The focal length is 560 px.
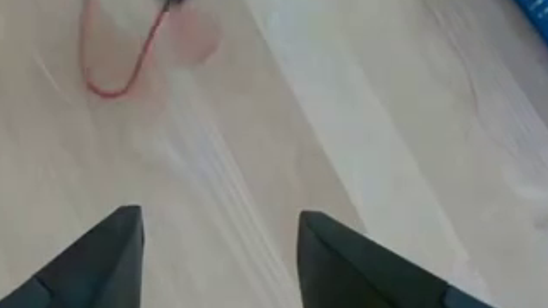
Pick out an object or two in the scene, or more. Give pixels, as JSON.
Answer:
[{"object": "band", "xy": [120, 26]}]

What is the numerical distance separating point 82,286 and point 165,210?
190 millimetres

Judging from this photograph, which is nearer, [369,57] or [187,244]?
[187,244]

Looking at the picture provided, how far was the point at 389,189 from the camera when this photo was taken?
305mm

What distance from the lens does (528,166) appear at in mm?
343

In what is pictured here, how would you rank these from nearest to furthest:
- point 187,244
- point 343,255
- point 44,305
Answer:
point 44,305 → point 343,255 → point 187,244

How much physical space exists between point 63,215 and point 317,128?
0.14 metres

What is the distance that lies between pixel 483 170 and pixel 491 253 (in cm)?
4.5

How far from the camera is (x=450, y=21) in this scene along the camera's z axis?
1.187 feet

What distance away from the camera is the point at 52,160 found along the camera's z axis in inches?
9.61

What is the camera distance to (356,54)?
0.33m

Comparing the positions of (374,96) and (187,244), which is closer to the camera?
(187,244)

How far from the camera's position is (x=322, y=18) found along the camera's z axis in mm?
328

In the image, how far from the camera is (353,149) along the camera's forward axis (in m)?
0.30

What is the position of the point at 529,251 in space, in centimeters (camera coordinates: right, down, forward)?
(13.1, 5.1, 32.3)

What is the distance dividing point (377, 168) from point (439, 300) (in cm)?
23.3

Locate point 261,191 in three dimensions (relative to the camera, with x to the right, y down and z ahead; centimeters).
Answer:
(-0.7, 1.8, 27.8)

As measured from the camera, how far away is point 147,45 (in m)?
0.28
